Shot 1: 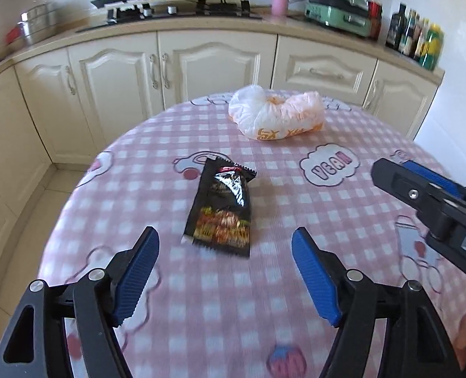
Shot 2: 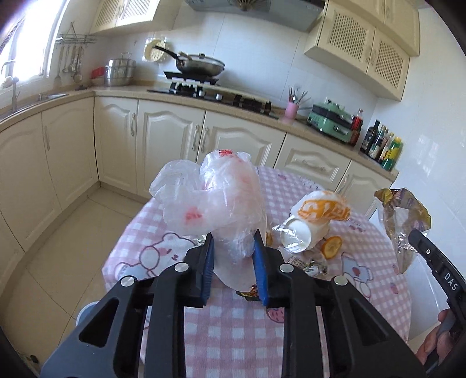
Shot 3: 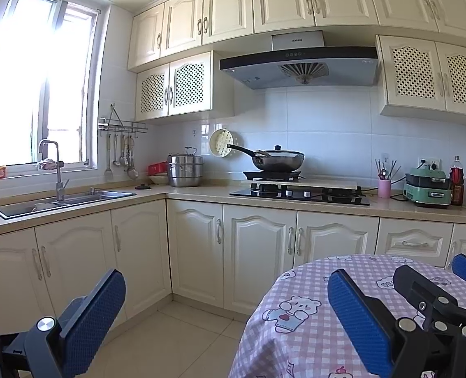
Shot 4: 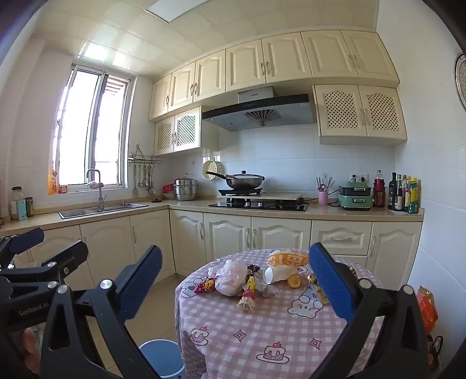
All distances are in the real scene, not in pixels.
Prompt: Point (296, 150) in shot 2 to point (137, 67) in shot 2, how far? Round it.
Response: 151 centimeters

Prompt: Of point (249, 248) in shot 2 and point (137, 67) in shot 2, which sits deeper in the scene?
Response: point (137, 67) in shot 2

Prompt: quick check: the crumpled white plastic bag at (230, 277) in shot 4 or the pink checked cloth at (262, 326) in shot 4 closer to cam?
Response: the pink checked cloth

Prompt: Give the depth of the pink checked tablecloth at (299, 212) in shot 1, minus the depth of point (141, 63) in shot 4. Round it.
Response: -122 centimeters

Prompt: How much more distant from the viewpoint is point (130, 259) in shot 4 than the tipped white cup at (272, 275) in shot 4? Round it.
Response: 75 centimeters

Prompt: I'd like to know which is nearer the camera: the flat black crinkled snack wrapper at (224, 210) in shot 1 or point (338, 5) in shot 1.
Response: the flat black crinkled snack wrapper at (224, 210) in shot 1

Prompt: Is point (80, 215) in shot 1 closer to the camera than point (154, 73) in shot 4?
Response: yep

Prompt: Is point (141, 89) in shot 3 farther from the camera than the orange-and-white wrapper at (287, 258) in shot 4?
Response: yep

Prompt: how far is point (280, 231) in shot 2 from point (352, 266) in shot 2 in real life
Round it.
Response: 16 centimeters

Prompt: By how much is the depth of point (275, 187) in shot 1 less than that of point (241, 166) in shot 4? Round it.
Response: 163 centimeters

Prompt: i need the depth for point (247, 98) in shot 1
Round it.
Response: 25 centimeters

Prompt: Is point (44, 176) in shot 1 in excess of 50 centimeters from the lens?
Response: yep

